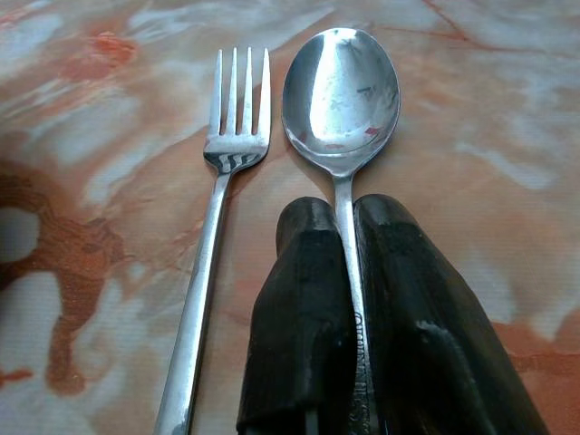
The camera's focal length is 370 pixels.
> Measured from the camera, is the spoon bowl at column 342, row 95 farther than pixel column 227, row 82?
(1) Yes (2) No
2
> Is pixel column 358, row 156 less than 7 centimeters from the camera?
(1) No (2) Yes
1
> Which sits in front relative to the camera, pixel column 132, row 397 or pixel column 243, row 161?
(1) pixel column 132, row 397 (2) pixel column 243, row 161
1
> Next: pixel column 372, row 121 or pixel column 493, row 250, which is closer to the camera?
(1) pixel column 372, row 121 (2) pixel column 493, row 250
2
